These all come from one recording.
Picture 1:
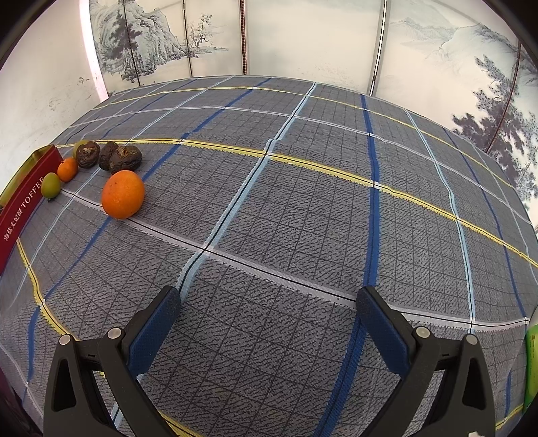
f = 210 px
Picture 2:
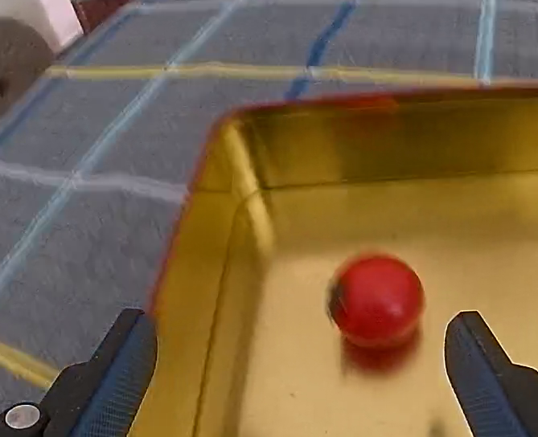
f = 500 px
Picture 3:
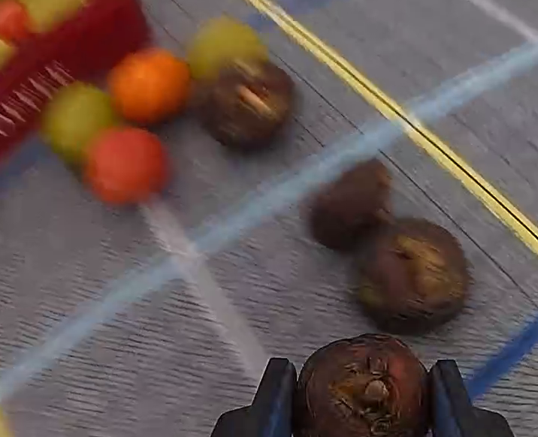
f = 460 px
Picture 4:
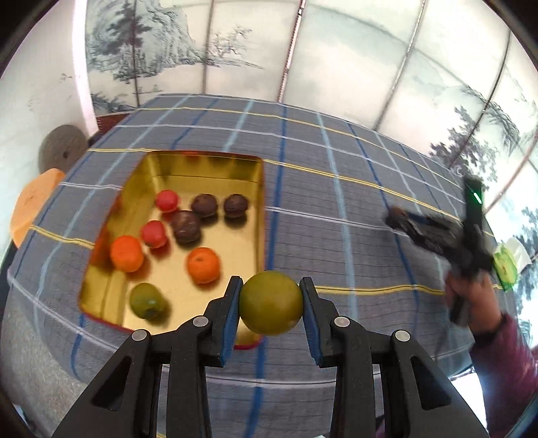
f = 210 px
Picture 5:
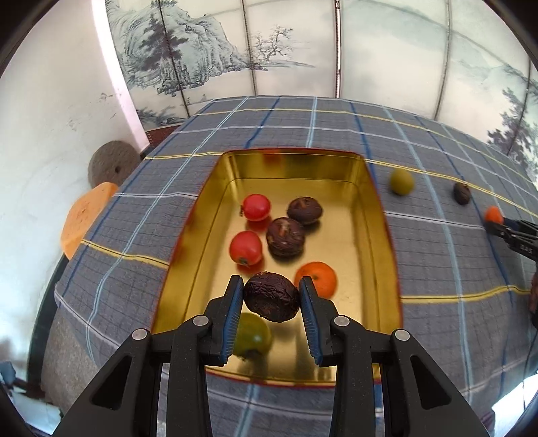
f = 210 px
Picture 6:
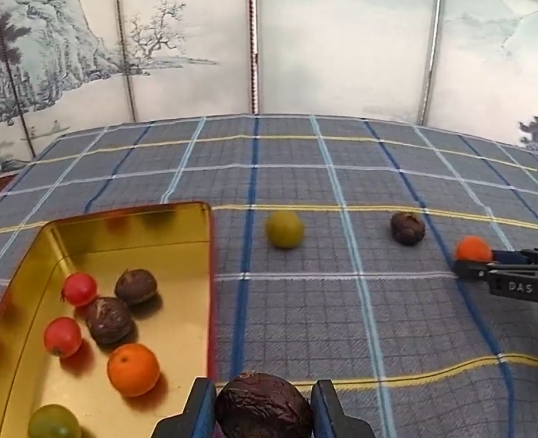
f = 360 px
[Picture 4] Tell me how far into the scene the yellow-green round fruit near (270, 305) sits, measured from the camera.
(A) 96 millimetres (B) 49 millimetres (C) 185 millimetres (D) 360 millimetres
(A)
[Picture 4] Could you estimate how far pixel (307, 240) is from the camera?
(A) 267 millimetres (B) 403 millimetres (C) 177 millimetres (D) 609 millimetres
(A)
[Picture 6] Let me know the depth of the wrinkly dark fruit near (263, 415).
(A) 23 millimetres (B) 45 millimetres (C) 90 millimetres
(C)
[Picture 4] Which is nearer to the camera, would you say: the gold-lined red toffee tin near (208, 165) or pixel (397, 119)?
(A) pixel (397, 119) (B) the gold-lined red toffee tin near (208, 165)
(B)
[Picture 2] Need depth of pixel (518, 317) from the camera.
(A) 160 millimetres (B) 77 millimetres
(A)
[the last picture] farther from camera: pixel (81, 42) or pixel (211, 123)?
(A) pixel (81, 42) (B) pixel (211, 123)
(A)
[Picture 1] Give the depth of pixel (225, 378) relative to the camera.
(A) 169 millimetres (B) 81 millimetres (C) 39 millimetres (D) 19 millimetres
(B)
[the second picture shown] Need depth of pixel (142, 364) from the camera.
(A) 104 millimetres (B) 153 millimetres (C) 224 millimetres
(A)
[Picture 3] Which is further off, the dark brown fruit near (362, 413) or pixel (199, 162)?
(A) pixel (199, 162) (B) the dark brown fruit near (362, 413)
(A)
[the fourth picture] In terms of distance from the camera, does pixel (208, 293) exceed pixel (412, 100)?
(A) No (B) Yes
(A)
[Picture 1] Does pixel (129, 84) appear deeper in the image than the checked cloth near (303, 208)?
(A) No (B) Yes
(B)
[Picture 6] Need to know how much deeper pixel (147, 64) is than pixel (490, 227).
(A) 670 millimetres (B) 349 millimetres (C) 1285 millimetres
(A)
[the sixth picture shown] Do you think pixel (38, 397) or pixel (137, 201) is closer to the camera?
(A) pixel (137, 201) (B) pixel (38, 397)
(B)
